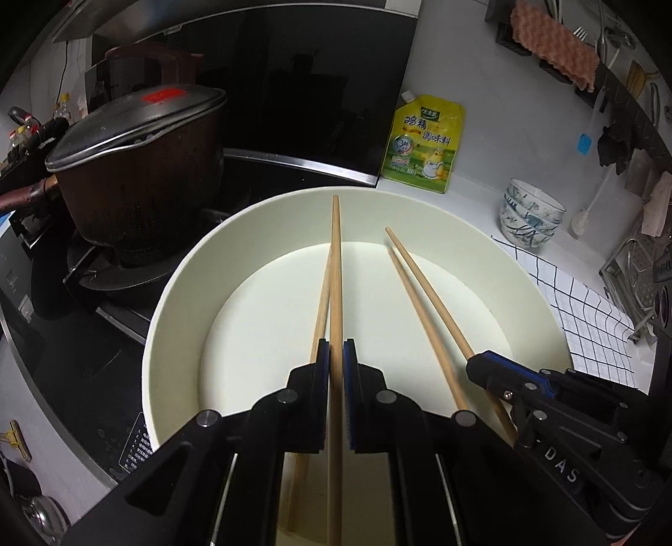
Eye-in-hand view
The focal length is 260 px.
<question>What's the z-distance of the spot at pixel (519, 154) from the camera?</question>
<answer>0.358 m</answer>
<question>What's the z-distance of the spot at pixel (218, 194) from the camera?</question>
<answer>0.231 m</answer>
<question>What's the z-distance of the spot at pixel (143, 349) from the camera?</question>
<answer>0.173 m</answer>
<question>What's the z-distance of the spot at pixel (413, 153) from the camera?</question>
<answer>0.403 m</answer>
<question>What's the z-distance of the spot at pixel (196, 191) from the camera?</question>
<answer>0.192 m</answer>
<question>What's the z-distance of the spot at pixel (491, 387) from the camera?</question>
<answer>0.118 m</answer>
